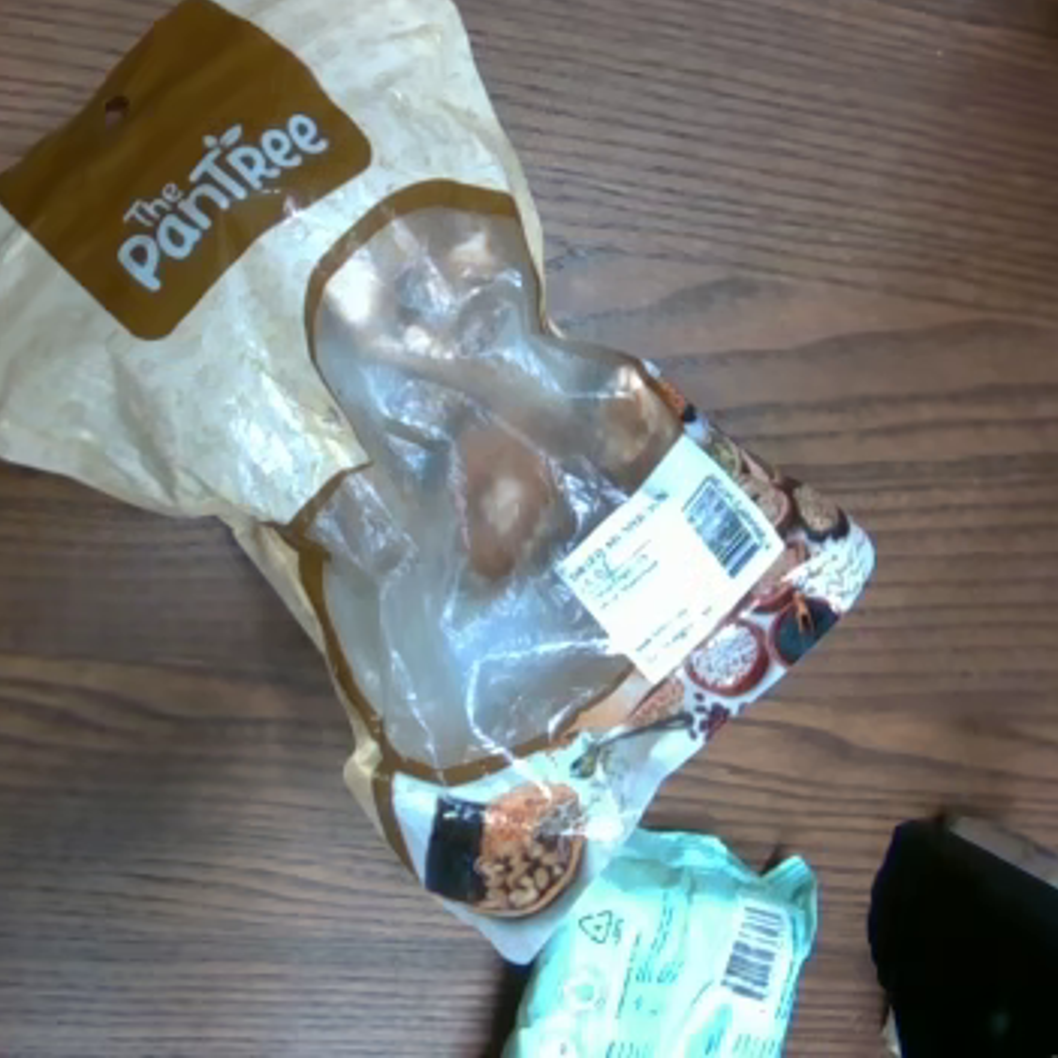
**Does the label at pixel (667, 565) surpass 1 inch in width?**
yes

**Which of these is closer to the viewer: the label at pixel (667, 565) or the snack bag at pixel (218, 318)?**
the snack bag

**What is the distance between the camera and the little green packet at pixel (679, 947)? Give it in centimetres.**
around 25.8 centimetres

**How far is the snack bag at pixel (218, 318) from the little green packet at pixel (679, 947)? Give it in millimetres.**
around 199 millimetres

